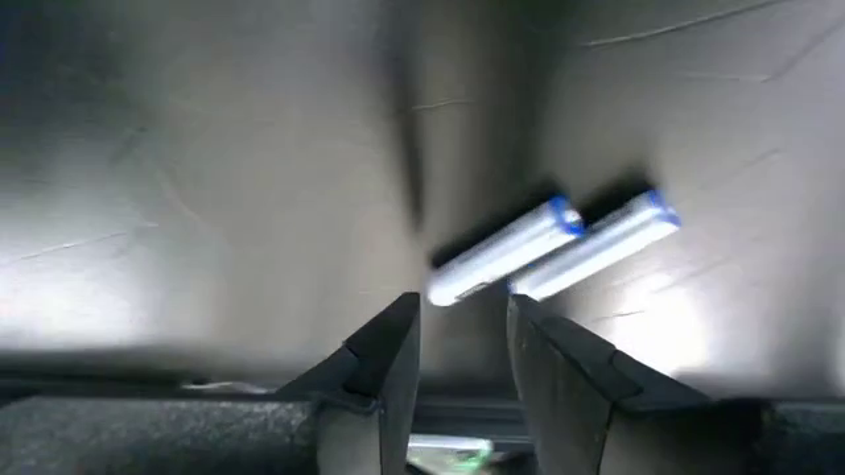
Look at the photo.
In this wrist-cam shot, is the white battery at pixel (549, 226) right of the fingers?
Yes
